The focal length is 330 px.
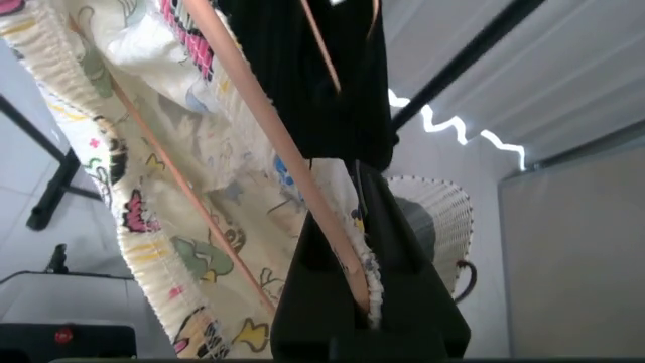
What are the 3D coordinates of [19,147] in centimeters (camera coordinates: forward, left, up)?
(98.7, 92.3, 10.1)

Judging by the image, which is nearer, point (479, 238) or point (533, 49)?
point (533, 49)

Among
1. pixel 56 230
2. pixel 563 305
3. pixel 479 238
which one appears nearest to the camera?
pixel 56 230

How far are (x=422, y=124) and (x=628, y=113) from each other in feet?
2.522

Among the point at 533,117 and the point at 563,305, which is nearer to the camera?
the point at 563,305

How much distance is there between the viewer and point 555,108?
1350 millimetres

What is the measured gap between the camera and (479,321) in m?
1.294

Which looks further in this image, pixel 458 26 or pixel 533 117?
pixel 533 117

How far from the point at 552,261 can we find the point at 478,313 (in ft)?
1.153

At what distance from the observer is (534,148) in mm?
1632

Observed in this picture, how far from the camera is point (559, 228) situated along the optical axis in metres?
1.266

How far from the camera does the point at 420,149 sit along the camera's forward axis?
1487 mm

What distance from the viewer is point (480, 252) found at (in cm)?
140.3

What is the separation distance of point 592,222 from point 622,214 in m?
0.092

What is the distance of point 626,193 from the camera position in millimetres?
1101

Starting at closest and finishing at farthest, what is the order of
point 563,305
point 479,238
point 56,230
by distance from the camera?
point 56,230 < point 563,305 < point 479,238

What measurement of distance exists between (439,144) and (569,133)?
58.0 cm

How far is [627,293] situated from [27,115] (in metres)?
1.999

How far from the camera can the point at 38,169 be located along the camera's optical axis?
985mm

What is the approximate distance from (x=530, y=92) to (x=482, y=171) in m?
0.423

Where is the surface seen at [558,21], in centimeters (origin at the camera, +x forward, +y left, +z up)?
(99.8, -74.8, 49.6)

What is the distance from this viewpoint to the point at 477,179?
1.538 metres

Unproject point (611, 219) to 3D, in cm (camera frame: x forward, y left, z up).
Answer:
(111.8, -102.3, -13.6)
